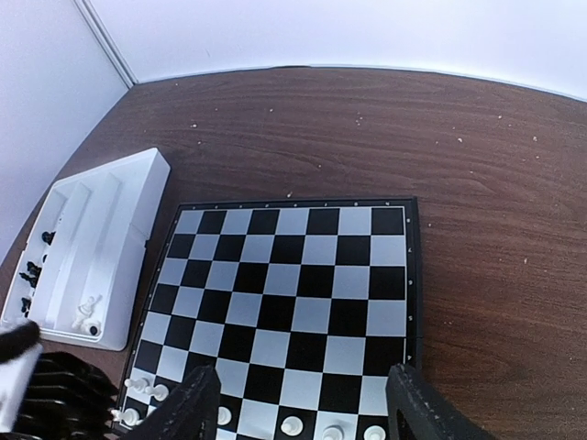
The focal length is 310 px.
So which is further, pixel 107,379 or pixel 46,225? I'd go with pixel 46,225.
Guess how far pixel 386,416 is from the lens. Roughly 19.5cm from the viewpoint.
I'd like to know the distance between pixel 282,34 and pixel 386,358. Somewhere around 54.1cm.
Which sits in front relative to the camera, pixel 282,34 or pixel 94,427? Pixel 94,427 is closer to the camera.
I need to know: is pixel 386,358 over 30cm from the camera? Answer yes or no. No
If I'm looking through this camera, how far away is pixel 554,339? About 19.7cm.
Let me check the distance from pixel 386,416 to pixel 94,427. Around 20.1cm.
